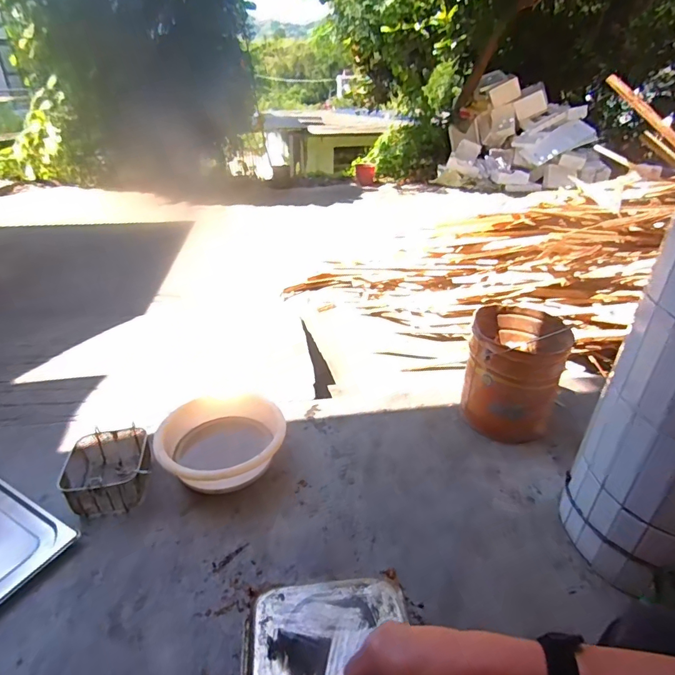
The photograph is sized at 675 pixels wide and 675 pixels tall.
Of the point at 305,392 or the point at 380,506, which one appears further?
the point at 305,392

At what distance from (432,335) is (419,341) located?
9.2 cm

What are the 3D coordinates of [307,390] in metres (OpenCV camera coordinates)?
(-0.119, 0.209, 1.716)

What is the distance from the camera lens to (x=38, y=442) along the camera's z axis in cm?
156.7

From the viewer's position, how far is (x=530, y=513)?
1.130 m

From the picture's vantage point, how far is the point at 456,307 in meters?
2.818

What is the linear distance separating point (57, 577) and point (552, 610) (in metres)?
1.183

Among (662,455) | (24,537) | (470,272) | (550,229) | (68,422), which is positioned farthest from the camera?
(470,272)

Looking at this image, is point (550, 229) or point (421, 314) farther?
point (421, 314)

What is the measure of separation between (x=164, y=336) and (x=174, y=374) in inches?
26.34

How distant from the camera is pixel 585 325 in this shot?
211.6 cm

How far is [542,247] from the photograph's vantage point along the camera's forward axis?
2.455 metres

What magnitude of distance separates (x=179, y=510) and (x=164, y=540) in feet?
0.297

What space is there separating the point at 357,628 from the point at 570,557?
56.1 centimetres

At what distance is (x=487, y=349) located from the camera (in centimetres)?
129.1

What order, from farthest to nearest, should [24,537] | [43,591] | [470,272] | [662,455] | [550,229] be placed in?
[470,272] > [550,229] > [24,537] > [43,591] > [662,455]

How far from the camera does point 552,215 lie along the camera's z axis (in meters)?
2.466

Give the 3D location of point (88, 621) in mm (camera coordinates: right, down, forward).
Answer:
(-576, 658, 1016)

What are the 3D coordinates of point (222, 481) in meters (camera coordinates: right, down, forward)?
(-0.303, 0.379, 1.155)

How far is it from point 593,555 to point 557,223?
1.961 meters

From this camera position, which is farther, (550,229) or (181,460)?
(550,229)

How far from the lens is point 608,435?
3.005 feet

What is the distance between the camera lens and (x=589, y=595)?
37.34 inches
